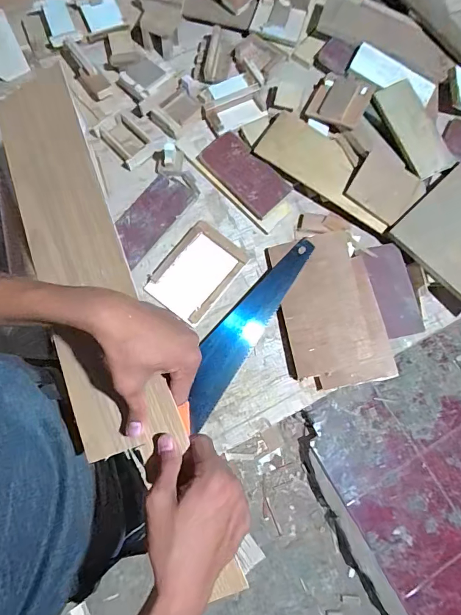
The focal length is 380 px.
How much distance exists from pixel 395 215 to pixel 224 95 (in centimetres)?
45.8

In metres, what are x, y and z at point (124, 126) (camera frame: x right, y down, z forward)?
(-0.236, -0.404, 0.856)

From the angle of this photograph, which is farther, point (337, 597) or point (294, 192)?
point (337, 597)

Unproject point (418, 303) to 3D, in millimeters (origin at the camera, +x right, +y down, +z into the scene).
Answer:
(376, -8, 768)

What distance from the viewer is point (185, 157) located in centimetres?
82.7

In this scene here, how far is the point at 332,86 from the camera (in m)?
0.871

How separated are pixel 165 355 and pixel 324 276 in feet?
1.625

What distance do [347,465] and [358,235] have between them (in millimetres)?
831

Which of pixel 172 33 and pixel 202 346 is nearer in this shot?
pixel 202 346

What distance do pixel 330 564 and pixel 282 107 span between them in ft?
4.539

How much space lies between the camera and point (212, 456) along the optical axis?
0.343 metres

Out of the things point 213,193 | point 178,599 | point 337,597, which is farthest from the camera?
point 337,597

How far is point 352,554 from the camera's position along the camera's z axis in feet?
4.034

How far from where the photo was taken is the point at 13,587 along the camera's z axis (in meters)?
0.283

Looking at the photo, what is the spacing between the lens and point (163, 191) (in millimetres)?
808

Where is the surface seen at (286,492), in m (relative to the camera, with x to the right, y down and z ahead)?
(0.195, 0.646, 1.337)

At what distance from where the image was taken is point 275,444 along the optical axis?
136.8 cm

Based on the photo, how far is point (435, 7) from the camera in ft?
3.111

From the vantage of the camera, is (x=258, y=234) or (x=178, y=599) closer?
(x=178, y=599)

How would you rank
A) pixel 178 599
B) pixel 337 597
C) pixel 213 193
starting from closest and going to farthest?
pixel 178 599 → pixel 213 193 → pixel 337 597

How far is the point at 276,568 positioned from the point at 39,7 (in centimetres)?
172.8

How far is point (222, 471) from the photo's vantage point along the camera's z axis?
0.332 meters

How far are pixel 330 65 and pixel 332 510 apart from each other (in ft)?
4.251
